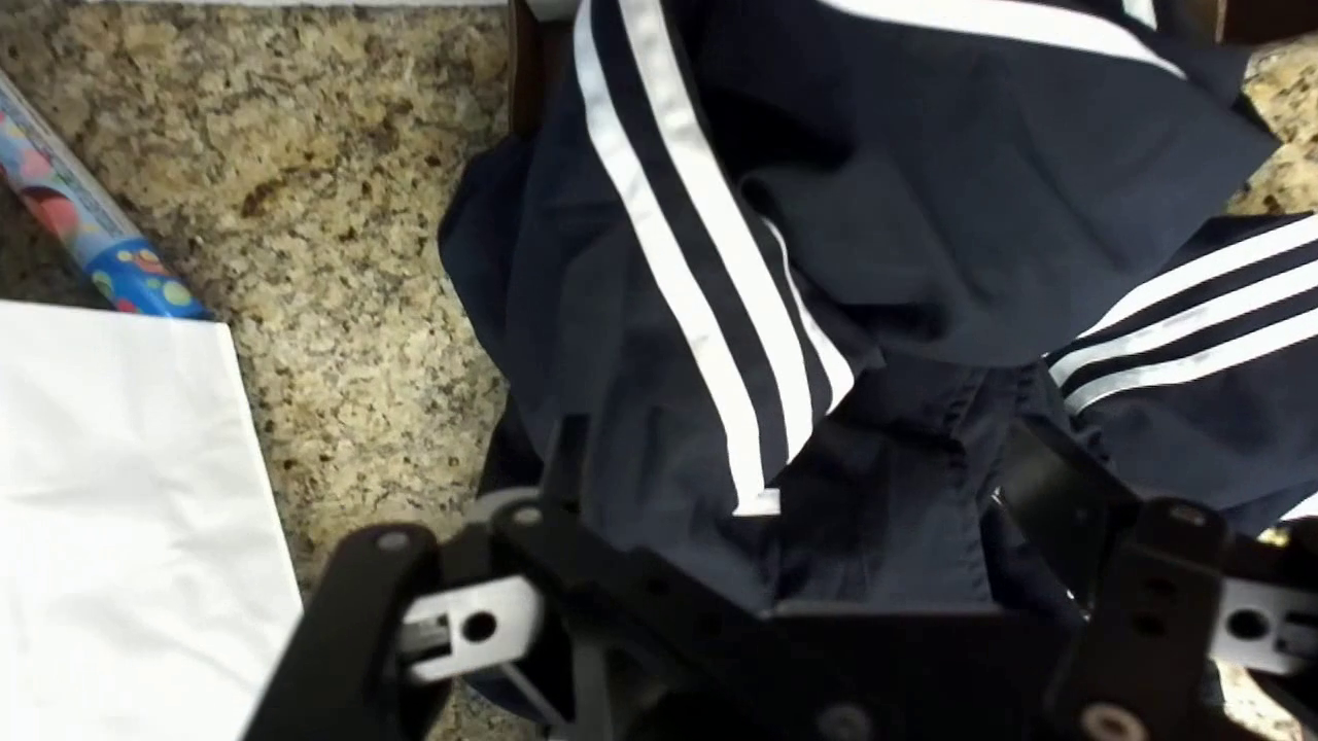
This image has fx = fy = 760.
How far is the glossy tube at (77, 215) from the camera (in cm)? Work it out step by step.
Physical size: about 3.4 cm
Opposite edges: (55, 236), (105, 192)
Apparent size = sqrt((105 - 55)^2 + (236 - 192)^2) = 67 px
Depth = focal length * physical size / apparent size = 760 * 3.4 / 67 = 38.6 cm
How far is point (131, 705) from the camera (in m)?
0.307
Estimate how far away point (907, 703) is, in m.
0.081
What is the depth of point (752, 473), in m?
0.239
